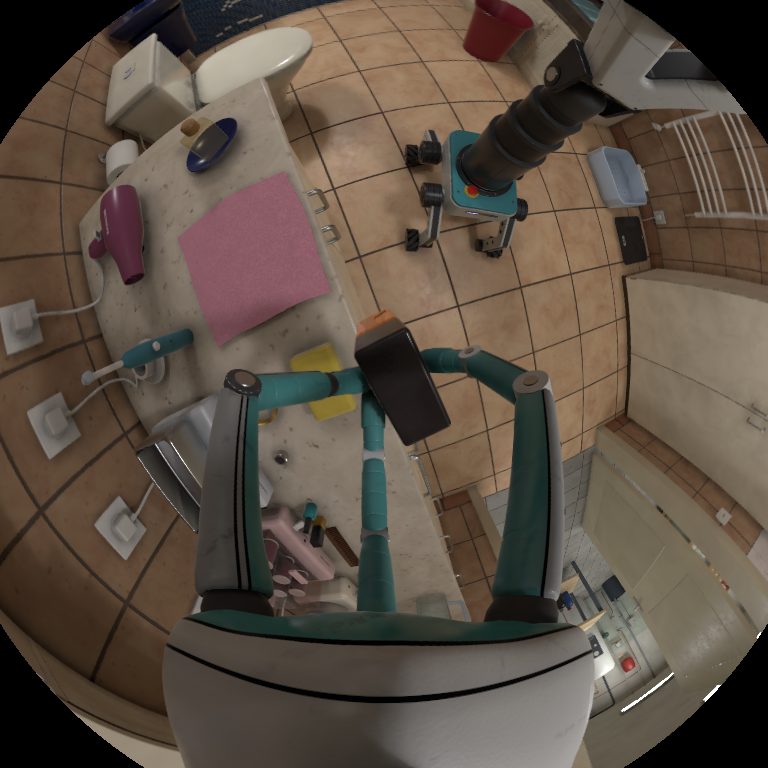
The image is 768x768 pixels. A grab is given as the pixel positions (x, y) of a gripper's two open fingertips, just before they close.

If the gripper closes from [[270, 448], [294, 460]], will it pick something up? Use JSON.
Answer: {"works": true}

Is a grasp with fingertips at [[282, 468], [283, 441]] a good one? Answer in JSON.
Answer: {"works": true}

